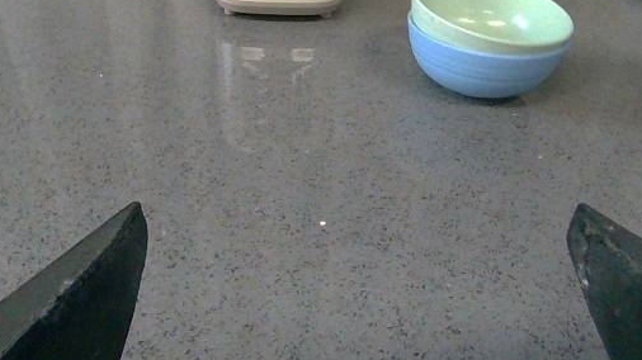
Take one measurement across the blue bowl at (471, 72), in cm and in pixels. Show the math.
Actual size ≈ 11.1 cm
Opposite edges: (413, 50), (549, 75)
Size in pixels = √((549 - 413)² + (75 - 50)²) = 138 px
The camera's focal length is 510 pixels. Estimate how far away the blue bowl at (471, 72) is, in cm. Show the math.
Depth = focal length × actual size / size in pixels = 510 × 11.1 / 138 = 41.0 cm
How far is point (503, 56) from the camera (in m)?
0.38
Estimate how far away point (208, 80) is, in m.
0.45
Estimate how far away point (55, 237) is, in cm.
28.8
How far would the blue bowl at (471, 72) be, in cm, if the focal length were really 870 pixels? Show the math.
Depth = focal length × actual size / size in pixels = 870 × 11.1 / 138 = 70.0 cm
